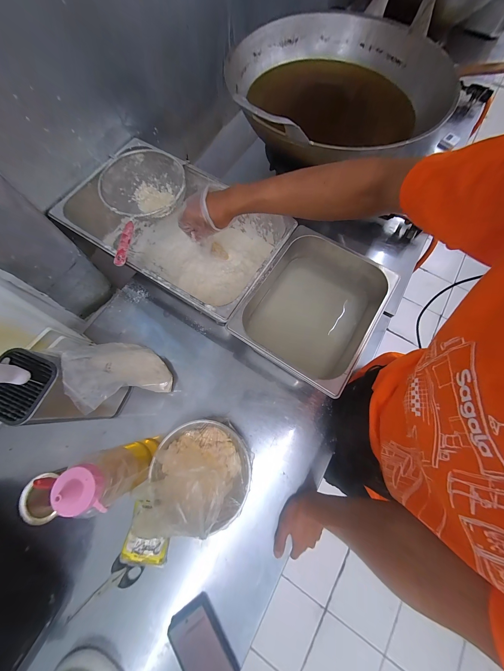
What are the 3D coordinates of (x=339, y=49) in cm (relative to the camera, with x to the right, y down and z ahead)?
(23.7, -77.9, 60.8)

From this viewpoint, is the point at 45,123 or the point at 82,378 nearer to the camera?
the point at 82,378

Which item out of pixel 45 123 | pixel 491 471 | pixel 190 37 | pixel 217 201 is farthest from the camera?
pixel 190 37

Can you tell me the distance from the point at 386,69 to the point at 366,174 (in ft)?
1.86

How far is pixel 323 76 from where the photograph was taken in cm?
63.0

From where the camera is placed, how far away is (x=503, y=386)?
0.595 ft

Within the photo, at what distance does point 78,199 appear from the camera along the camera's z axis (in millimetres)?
569

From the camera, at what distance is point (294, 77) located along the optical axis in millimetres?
634

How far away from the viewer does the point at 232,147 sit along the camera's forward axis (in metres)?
0.88

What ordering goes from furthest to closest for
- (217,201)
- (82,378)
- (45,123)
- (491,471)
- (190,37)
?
(190,37), (45,123), (217,201), (82,378), (491,471)

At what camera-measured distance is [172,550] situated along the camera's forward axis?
46.6 centimetres

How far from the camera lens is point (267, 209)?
1.318 feet

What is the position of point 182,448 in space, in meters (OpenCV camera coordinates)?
(-0.146, 0.237, 0.468)

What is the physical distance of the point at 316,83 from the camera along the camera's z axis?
64.5 centimetres

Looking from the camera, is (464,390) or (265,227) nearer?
(464,390)

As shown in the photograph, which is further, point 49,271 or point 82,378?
point 49,271

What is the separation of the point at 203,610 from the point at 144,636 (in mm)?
114

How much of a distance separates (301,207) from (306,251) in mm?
207

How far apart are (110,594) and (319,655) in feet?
4.23

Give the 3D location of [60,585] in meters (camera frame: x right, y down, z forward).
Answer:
(-0.357, 0.466, 0.416)

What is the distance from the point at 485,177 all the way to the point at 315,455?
531mm

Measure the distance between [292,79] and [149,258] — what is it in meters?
0.66

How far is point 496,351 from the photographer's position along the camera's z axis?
19.1 centimetres
